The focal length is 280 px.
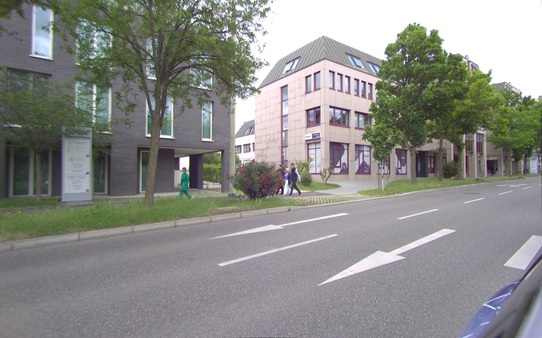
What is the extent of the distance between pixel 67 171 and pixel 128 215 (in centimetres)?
660

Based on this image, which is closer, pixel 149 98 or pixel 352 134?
pixel 149 98

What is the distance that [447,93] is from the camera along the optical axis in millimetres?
18497

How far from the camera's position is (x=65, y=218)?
6.53m

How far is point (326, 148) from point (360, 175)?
6084 mm

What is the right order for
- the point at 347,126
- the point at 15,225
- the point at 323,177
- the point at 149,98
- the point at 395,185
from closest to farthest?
the point at 15,225, the point at 149,98, the point at 395,185, the point at 323,177, the point at 347,126

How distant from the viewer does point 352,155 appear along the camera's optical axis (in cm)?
2794

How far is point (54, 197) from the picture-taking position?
12939 mm

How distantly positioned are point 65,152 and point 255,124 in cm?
2563

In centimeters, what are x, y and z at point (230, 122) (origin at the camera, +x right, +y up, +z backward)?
(-193, 218, -1479)

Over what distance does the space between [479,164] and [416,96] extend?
85.7 feet

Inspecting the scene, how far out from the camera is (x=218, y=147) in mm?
19550

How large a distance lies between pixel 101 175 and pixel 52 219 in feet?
38.5

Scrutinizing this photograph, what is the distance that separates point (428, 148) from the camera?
36295mm

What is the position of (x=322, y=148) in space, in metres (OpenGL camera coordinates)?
(5.15, 1.58, -26.11)

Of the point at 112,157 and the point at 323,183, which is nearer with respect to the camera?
the point at 112,157

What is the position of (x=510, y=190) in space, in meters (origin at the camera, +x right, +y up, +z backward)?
(14.84, -1.44, -17.10)

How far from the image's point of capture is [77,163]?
1147cm

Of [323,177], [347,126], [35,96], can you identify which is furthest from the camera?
[347,126]

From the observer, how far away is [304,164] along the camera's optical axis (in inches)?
919

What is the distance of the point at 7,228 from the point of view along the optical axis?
228 inches

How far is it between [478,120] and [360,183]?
15.2 metres

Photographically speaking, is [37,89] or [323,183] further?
[323,183]
